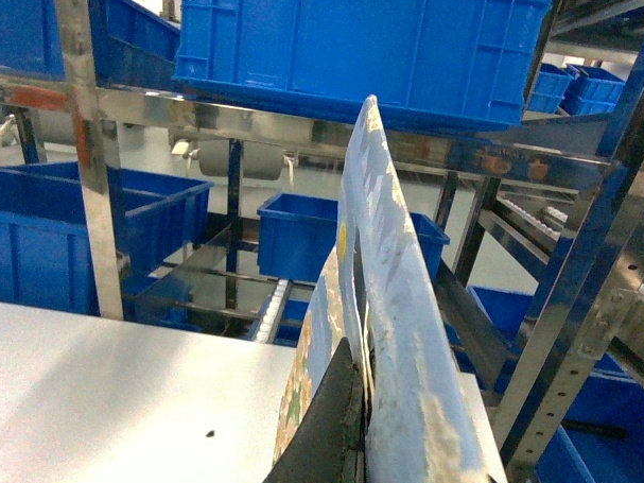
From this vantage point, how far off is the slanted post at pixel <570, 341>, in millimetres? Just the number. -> 646
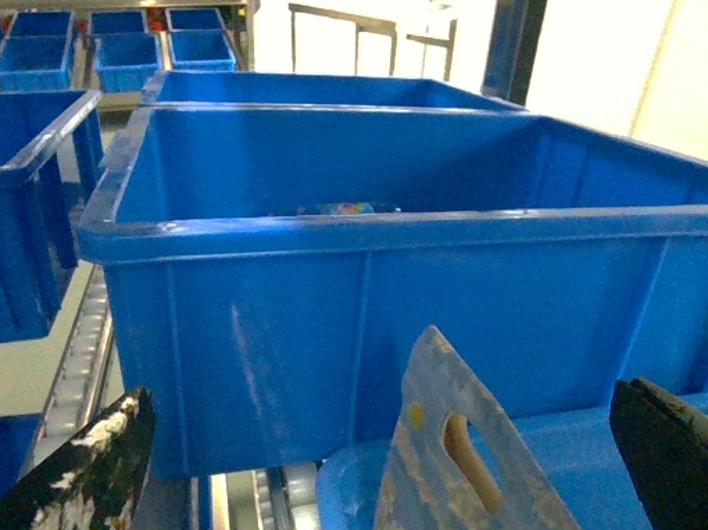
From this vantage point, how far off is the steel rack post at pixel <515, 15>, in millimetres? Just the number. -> 774
